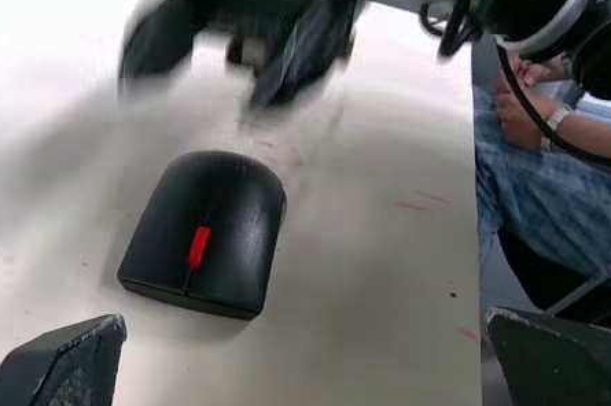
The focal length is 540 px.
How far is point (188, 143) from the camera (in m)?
0.311
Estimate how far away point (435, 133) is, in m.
0.391
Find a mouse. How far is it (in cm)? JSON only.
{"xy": [202, 247], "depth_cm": 20.5}
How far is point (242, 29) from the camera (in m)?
0.233
